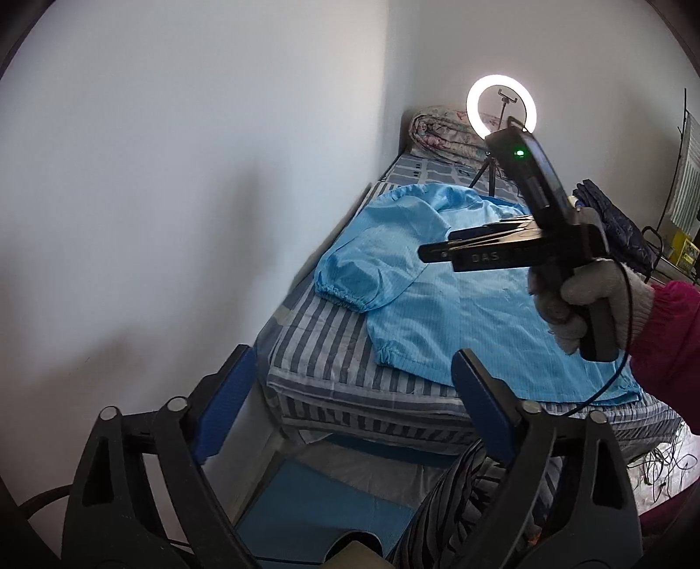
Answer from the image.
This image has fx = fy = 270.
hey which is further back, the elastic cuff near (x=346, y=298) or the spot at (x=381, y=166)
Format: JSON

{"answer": "spot at (x=381, y=166)"}

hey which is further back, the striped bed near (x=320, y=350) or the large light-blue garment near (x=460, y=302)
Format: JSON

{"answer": "large light-blue garment"}

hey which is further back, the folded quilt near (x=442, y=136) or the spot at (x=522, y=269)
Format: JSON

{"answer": "folded quilt near (x=442, y=136)"}

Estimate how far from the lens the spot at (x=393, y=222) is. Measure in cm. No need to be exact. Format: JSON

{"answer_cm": 62}

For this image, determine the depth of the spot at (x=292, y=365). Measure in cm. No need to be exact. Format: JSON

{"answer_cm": 32}

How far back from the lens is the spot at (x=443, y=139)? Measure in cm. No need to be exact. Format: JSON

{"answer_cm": 122}

